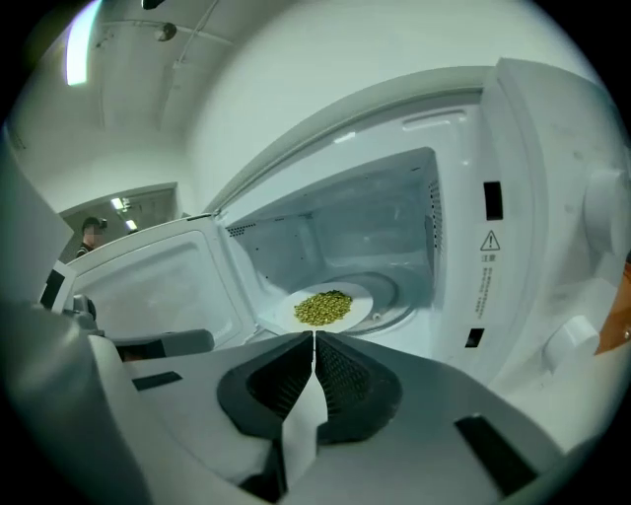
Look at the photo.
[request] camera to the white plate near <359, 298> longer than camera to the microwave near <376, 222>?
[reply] No
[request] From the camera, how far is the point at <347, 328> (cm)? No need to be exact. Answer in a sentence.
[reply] The depth of the point at <347, 328> is 17 centimeters.
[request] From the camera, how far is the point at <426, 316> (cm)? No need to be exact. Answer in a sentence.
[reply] From the lens, the point at <426, 316> is about 16 centimeters away.
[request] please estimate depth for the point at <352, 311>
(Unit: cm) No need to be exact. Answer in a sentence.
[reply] The z-distance from the camera to the point at <352, 311> is 20 centimeters.
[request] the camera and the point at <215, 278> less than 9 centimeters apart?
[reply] No
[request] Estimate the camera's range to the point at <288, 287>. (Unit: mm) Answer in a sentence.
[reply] In camera coordinates, the point at <288, 287> has a depth of 347 millimeters.
